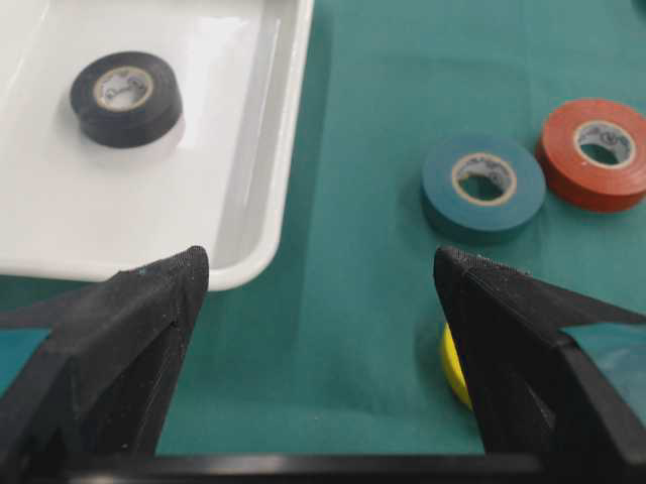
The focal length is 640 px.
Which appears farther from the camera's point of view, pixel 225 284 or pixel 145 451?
pixel 225 284

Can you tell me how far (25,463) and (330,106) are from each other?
36.6 centimetres

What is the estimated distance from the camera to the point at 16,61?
1.462ft

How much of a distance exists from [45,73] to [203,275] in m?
0.345

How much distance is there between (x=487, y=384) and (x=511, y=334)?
21 mm

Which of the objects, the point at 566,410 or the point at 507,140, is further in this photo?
the point at 507,140

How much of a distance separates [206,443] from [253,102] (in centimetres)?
22.4

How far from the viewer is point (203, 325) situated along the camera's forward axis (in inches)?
13.60

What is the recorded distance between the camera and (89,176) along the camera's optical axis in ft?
1.301

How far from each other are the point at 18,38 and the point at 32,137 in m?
0.091

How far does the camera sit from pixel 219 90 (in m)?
0.435

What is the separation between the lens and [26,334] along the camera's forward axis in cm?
9.8

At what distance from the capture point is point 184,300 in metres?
0.144

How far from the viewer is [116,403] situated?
129 millimetres

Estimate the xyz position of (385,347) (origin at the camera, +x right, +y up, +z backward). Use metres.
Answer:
(0.038, -0.058, -0.339)

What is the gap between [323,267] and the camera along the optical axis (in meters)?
0.364

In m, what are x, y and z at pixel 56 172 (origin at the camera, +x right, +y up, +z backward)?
(-0.160, 0.040, -0.398)

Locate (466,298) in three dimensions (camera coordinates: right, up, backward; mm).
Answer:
(34, -14, -141)

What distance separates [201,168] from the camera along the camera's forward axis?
0.400 metres

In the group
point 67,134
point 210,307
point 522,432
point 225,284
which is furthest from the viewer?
point 67,134

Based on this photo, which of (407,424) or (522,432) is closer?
(522,432)

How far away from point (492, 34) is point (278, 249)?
234mm

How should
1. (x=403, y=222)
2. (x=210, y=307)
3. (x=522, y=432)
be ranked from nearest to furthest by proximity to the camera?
(x=522, y=432) < (x=210, y=307) < (x=403, y=222)
